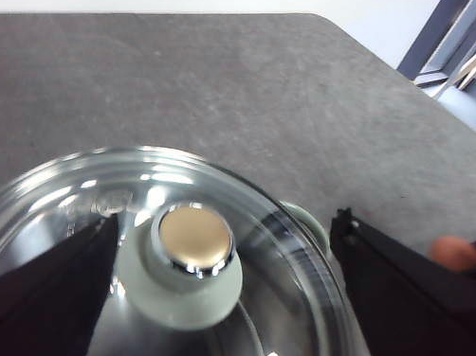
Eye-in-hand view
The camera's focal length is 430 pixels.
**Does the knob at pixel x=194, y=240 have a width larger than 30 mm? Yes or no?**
Yes.

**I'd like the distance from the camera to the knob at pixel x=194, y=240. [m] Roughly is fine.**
~0.22 m.

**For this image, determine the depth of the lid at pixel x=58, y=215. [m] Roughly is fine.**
~0.30 m.

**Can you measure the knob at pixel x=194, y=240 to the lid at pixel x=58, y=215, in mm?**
~125 mm.

